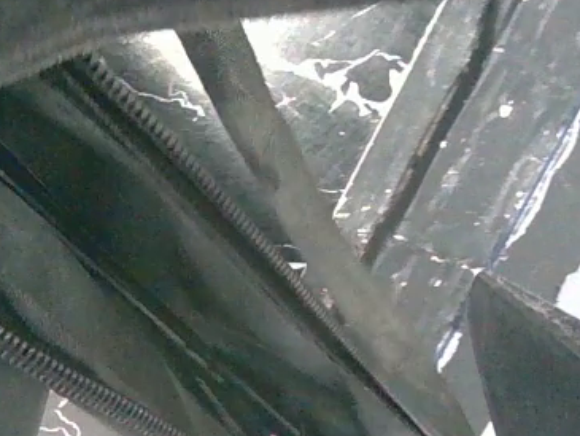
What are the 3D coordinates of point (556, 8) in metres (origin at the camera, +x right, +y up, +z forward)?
(0.124, 0.098, 0.321)

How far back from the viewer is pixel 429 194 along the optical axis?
1.080ft

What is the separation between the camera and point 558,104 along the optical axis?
0.34 metres

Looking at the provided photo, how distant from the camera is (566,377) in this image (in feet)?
0.34

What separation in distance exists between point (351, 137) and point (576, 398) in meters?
0.21

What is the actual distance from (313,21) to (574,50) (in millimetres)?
141

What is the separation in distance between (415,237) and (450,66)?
8.2 cm

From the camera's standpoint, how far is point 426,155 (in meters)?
0.32

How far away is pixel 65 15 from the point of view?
2.68 inches

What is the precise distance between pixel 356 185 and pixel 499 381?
0.604ft

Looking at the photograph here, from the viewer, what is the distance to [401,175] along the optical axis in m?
0.32

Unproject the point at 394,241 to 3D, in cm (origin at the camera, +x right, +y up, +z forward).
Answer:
(5.0, -1.1, 33.1)

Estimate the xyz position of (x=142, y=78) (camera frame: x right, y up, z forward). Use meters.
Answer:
(-0.055, 0.052, 0.253)

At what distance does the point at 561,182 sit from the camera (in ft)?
1.16

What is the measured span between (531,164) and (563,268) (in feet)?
0.22

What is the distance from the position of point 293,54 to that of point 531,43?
0.12m

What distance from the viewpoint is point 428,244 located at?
1.110 ft

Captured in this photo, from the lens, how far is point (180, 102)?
26.1 cm
